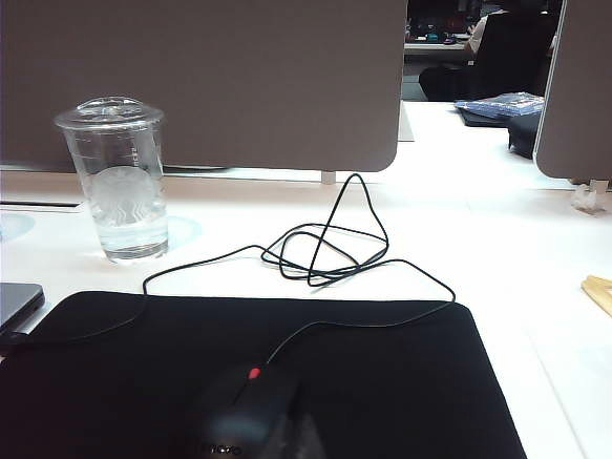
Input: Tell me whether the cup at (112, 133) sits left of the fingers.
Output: yes
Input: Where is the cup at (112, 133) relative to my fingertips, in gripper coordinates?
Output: left 203 mm, down 53 mm, forward 353 mm
